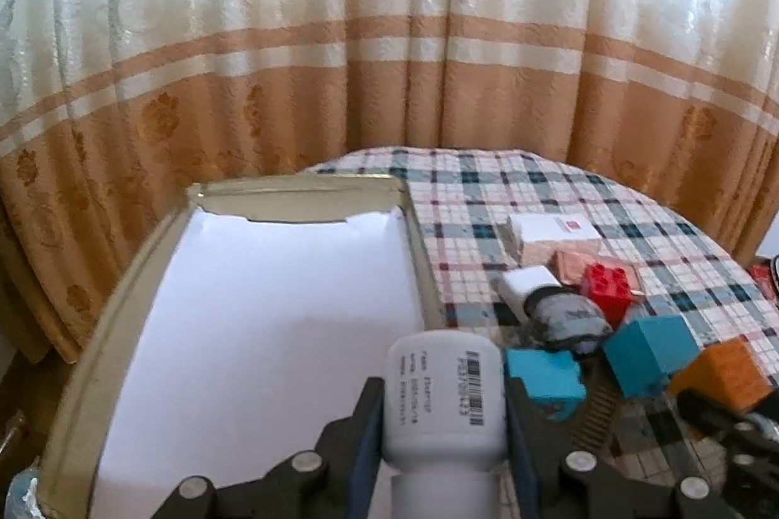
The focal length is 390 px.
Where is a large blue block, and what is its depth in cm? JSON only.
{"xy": [649, 348], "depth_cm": 19.1}
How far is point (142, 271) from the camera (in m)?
0.203
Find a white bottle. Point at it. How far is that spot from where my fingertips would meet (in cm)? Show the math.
Where the fingertips would meet: pixel (442, 392), depth ≈ 13.1 cm
White bottle: pixel (445, 411), depth ≈ 9.3 cm
Ahead = object depth - fingertip depth = 9.3 - 13.1 = -3.8 cm
Right of the fingertips ≈ 0.1 cm
Down from the fingertips ≈ -0.5 cm
Total distance = √(ahead² + right² + down²) = √((-3.8)² + 0.1² + (-0.5)²) = 3.8 cm
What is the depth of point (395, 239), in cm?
31.2
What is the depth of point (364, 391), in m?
0.105
